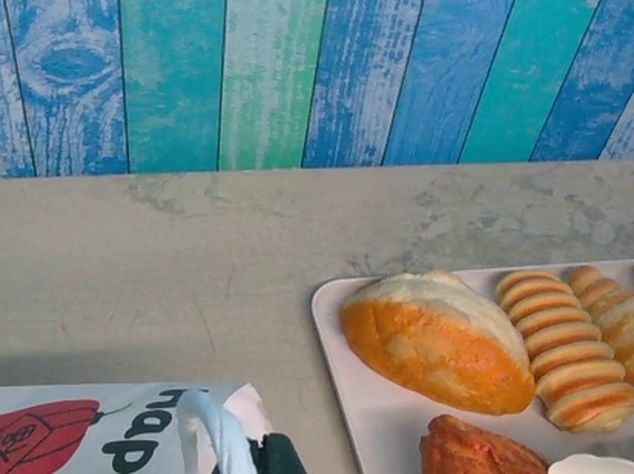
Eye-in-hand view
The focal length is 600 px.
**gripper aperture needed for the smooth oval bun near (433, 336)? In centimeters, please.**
8.7 cm

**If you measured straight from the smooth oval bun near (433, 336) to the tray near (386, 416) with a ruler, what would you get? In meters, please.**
0.067 m

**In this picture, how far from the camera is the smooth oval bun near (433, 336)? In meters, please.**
0.422 m

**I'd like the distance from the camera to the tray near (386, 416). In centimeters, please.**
43.0 cm

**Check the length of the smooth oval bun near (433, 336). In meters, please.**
0.144 m

